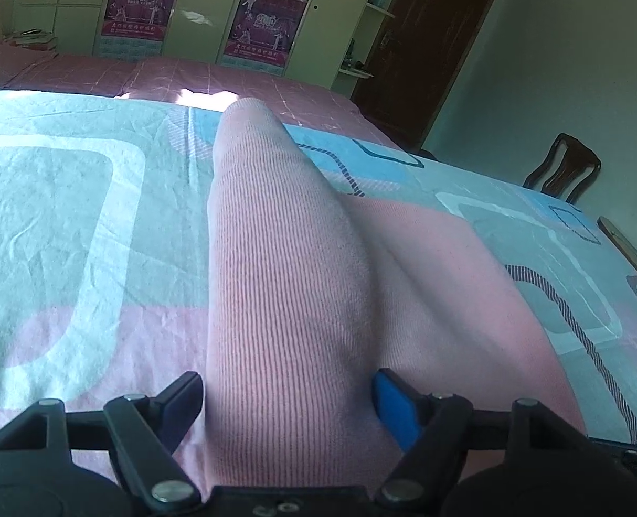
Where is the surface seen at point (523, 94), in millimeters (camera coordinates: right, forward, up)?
(1576, 2505, 1269)

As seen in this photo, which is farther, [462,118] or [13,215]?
[462,118]

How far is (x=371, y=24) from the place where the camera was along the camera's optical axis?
2505 mm

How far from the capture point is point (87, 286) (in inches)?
7.01

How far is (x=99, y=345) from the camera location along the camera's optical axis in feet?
0.511

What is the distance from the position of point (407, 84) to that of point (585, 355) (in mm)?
3183

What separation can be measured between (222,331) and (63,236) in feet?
0.448

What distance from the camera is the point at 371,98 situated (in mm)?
3037

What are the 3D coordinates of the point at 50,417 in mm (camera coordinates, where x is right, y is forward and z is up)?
(-65, 73, -38)

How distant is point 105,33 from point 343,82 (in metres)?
1.666

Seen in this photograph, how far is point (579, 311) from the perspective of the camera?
14.88 inches

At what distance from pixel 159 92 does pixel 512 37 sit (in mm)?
2887

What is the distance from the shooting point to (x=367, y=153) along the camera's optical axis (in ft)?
1.598

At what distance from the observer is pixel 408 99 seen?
3.135 metres

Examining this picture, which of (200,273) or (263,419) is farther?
(200,273)

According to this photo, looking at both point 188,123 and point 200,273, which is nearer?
point 200,273

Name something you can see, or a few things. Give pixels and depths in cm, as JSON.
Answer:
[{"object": "bed", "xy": [10, 224], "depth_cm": 18.6}]

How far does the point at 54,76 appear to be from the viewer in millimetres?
1141
